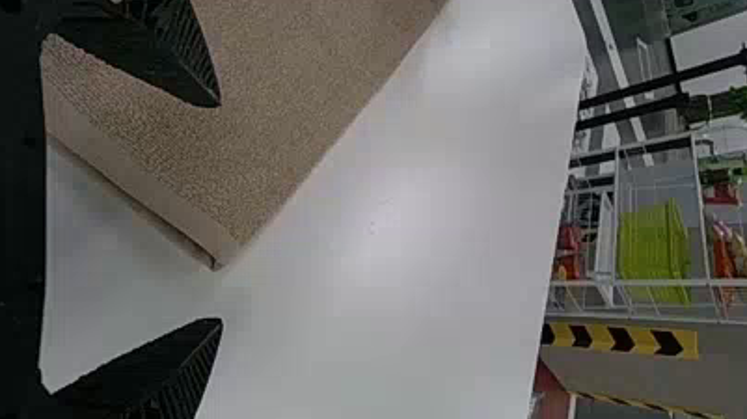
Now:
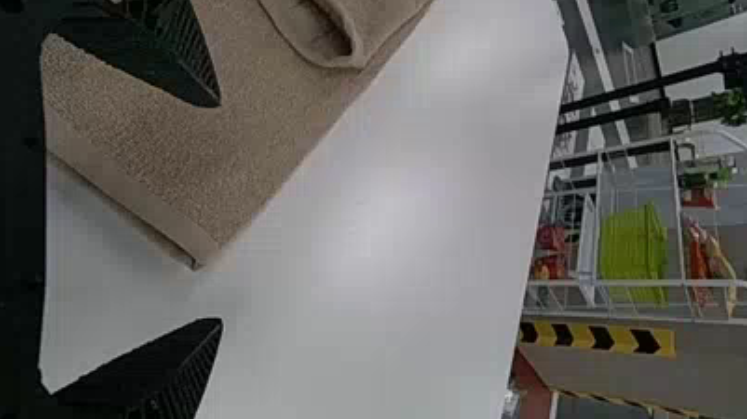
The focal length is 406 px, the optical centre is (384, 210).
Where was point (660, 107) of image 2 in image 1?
[675, 103]
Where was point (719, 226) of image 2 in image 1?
[744, 224]
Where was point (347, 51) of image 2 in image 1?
moved
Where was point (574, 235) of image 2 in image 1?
[592, 234]
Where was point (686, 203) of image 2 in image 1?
[709, 201]
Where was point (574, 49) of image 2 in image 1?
[588, 46]
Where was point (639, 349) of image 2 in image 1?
[661, 350]
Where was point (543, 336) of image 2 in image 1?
[560, 337]
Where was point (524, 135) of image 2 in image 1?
[543, 130]
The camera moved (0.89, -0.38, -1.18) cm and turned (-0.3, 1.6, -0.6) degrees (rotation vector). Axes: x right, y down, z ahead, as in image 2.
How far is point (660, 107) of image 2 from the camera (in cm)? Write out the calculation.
Match in image 1: (675, 103)
Lens distortion: small
Without the rotation = (675, 103) rotated by (0.3, -1.6, 0.6) degrees = (660, 106)
Disparity in y = 106 − 107 = -1 px, too small to triangulate
Depth ≈ 218.6 cm
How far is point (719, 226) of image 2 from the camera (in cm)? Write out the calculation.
Match in image 1: (744, 224)
Lens distortion: small
Without the rotation = (744, 224) rotated by (0.3, -1.6, 0.6) degrees = (724, 225)
Disparity in x = 724 − 719 = 5 px, too small to triangulate
Depth ≈ 205.4 cm
